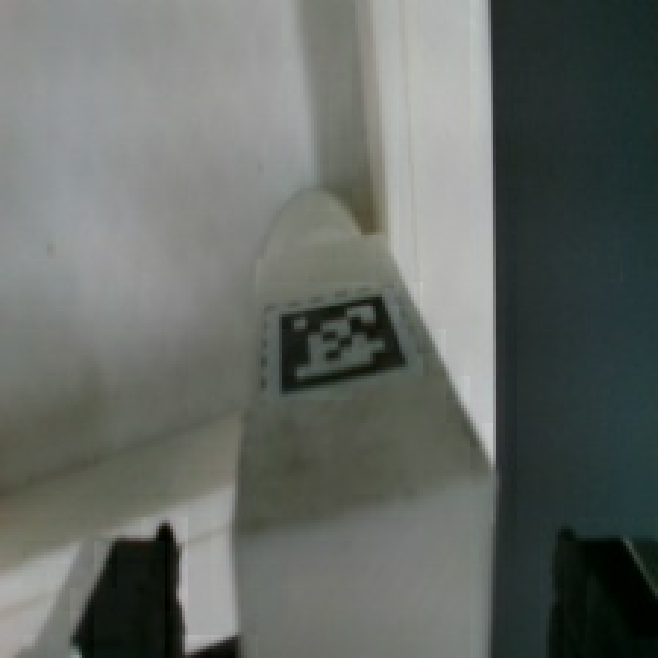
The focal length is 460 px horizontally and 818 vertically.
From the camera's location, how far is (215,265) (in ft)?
0.457

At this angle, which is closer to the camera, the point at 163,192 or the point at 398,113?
the point at 398,113

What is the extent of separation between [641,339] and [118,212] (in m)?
0.176

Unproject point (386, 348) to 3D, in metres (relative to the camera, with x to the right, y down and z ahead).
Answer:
(0.009, 0.002, 0.079)

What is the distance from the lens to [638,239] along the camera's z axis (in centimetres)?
15.8

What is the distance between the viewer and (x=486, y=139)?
4.51 inches

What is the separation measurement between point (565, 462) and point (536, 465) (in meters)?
0.011

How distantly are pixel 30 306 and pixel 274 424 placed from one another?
10.3 cm

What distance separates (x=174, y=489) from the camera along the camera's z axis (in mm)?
134

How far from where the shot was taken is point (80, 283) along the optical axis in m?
0.135

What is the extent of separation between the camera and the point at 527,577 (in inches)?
7.23

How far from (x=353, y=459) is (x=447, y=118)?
0.068 meters

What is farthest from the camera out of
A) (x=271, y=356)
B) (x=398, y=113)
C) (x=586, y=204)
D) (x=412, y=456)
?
(x=586, y=204)

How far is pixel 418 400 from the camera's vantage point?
6.8 cm

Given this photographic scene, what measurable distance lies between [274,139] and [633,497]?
158 mm

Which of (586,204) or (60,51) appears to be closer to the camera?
(60,51)

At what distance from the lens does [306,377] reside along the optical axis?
0.253ft

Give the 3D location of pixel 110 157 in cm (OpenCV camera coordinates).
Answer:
(-6.2, -2.6, 12.9)

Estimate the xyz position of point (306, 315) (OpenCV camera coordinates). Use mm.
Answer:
(-5, -1, 92)

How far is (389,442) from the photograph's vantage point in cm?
6.3

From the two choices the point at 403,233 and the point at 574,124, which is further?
the point at 574,124

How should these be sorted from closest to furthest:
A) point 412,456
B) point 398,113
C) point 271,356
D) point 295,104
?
point 412,456
point 271,356
point 398,113
point 295,104

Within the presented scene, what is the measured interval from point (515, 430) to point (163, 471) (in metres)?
0.121
